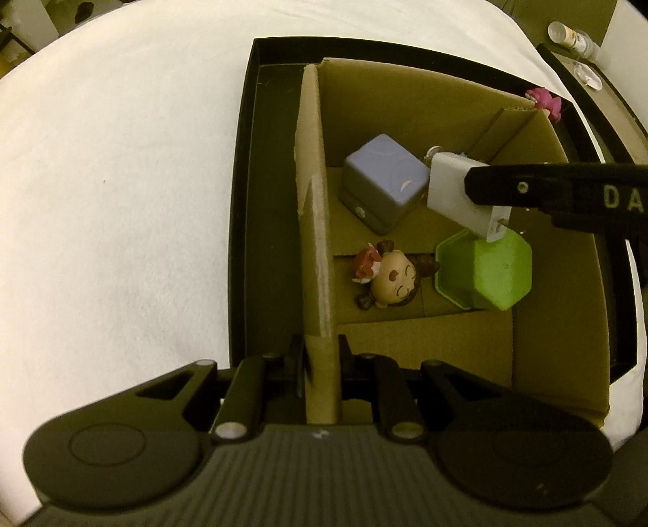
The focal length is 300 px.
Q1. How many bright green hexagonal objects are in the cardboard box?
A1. Just one

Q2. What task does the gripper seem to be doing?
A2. It seems to be picking objects out of a cardboard box or placing them into it.

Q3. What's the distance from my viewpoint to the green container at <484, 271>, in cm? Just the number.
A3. 15.3

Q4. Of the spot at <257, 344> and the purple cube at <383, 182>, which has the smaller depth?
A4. purple cube at <383, 182>

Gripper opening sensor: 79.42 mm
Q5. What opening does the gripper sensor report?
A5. 79.42 mm

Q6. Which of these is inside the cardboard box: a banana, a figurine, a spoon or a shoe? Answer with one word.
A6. Figurine

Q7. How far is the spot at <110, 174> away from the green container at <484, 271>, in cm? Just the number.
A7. 26.6

